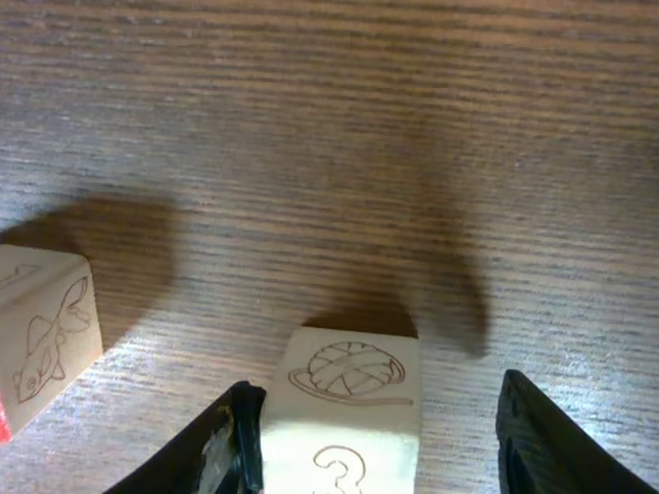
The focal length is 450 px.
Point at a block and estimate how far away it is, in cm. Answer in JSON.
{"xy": [13, 324], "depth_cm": 8.9}
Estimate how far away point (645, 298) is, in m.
0.097
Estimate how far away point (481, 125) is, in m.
0.088
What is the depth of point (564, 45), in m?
0.081
